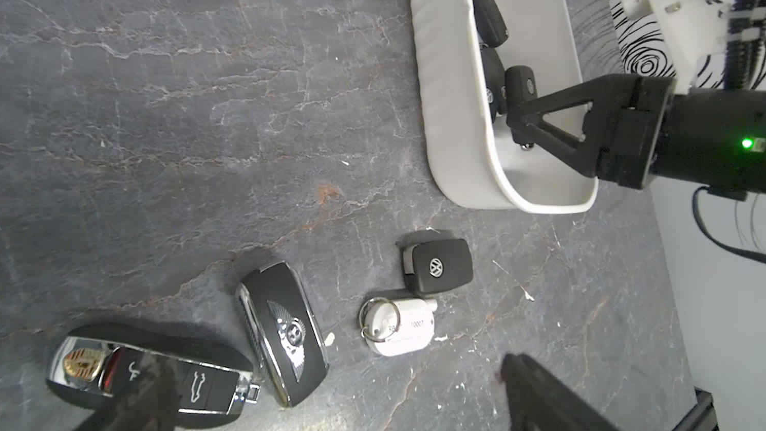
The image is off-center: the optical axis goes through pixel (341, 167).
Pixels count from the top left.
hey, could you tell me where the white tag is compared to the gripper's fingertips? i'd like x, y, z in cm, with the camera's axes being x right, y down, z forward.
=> [3.8, 4.0, 12.3]
